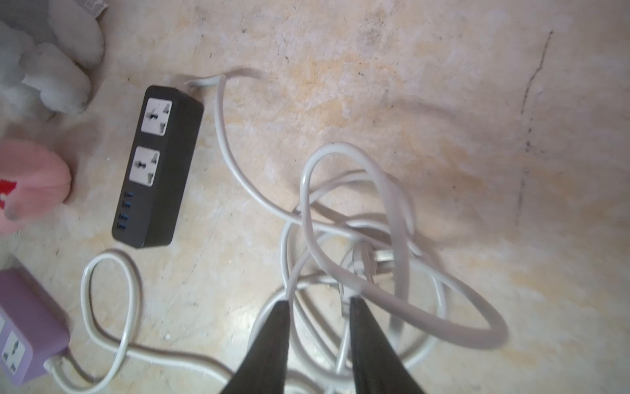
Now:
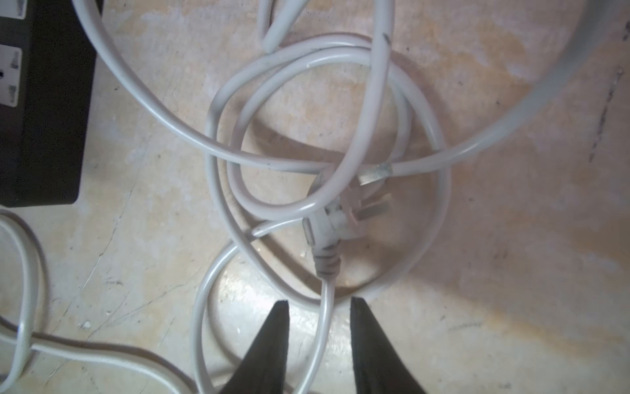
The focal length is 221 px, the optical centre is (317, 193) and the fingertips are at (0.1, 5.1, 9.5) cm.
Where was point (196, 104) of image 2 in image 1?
[258, 181]
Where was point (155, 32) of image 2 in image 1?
[234, 135]
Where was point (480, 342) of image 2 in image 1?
[455, 353]
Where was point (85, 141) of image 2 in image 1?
[181, 203]
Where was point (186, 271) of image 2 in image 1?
[245, 296]
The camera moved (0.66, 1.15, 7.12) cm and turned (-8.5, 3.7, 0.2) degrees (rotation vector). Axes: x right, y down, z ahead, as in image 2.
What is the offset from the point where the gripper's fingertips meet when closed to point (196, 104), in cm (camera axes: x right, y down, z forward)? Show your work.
Match in image 1: (258, 181)
Lens distortion: small
With the camera's turn undone = (258, 181) rotated by (8.5, -3.7, -0.2) degrees = (241, 147)
Shift in x = 241 - 196 = 45 px
Pixels from centre = 241 - 317 = -76 px
Depth = (focal length · move right - pixels from centre · move ahead) / shift = (221 · 0.66 - (-76) · 7.12) / 45 = (145.86 - (-541.12)) / 45 = 686.98 / 45 = 15.3 cm
Right of the camera ≈ -8.4 cm
Down from the camera ≈ -5.8 cm
From the fingertips = (right, down, depth) - fingertips = (-8.4, -5.8, 15.3) - (0.1, 5.1, 9.5) = (-8.5, -10.9, 5.8) cm
Would the fingertips close on that exact spot? no
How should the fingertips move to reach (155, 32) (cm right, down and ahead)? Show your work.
Match in image 1: (234, 135)
Lens distortion: small
With the camera's turn undone = (234, 135) rotated by (8.5, -3.7, -0.2) degrees = (212, 96)
Shift in y = 96 - 32 = 64 px
Pixels from centre = 96 - 193 = -97 px
Depth = (focal length · move down - pixels from centre · move ahead) / shift = (221 · 1.15 - (-97) · 7.12) / 64 = (254.15 - (-690.64)) / 64 = 944.79 / 64 = 14.8 cm
Right of the camera ≈ -10.9 cm
Down from the camera ≈ -10.1 cm
From the fingertips = (right, down, depth) - fingertips = (-10.9, -10.1, 14.8) - (0.1, 5.1, 9.5) = (-11.0, -15.2, 5.3) cm
Would the fingertips close on that exact spot? no
